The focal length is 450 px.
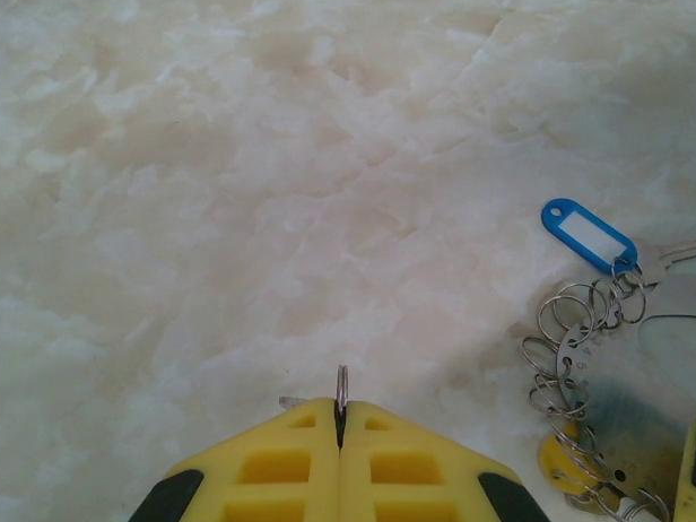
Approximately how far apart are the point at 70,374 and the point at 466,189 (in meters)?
0.211

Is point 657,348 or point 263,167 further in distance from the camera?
point 263,167

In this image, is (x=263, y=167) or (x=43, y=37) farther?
(x=43, y=37)

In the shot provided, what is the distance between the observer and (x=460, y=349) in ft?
0.658

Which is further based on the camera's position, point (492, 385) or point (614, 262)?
point (614, 262)

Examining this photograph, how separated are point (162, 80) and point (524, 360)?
0.257 m

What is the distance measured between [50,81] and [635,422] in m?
0.364

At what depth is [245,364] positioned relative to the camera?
0.651 ft

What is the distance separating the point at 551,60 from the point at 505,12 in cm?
4.8

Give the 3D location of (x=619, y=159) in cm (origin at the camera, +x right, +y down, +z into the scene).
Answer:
(14.7, -5.4, 24.1)

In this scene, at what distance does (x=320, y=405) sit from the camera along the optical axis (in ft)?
0.286

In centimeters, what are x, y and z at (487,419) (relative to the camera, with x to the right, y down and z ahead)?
(5.9, 6.7, 18.8)

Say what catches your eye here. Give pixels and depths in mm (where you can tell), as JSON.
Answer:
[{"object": "keyring", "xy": [582, 362]}, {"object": "blue tag", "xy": [588, 233], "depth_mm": 222}, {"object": "small split ring", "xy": [341, 385]}, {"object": "yellow tag", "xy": [562, 463], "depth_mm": 179}]

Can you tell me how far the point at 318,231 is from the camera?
8.88 inches

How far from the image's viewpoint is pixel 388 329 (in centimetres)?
20.4

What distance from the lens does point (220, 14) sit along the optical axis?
11.50 inches

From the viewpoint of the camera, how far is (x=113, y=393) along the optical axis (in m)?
0.193

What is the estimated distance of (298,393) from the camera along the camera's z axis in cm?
19.3
